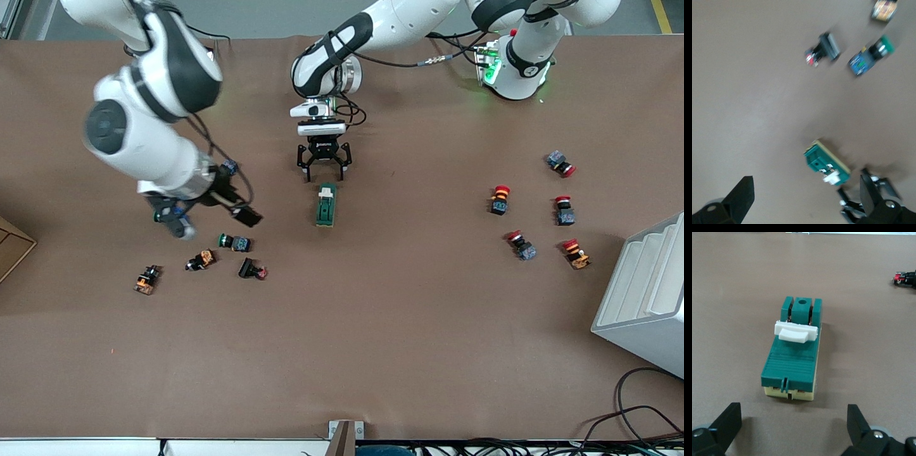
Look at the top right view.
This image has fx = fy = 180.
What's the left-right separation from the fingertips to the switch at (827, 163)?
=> 0.033 metres right
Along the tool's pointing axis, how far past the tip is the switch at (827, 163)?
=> 0.238 metres
